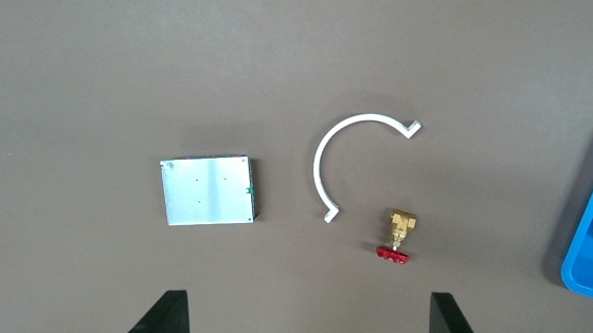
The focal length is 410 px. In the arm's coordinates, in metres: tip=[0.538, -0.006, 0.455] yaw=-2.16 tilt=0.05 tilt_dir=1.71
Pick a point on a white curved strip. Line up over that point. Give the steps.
White curved strip: at (370, 117)
Spot straight below the gripper: (338, 164)
Offset right in the image ≈ 0.048 m
Offset up in the image ≈ 0.071 m
Image right, in the arm's axes = (cos(yaw), sin(yaw)) = (cos(-2.16), sin(-2.16)) = (-0.556, -0.831)
Image up, in the arm's axes = (-sin(yaw), cos(yaw)) = (0.831, -0.556)
Move = offset right × image right + offset up × image up = 0.048 × (-0.556, -0.831) + 0.071 × (0.831, -0.556) = (0.032, -0.079) m
Goal = tip + move = (0.538, -0.006) + (0.032, -0.079) = (0.570, -0.085) m
Length of the move = √(0.032² + (-0.079)²) = 0.085 m
Lined up already (within 0.02 m)? 0.085 ≥ 0.02, so no
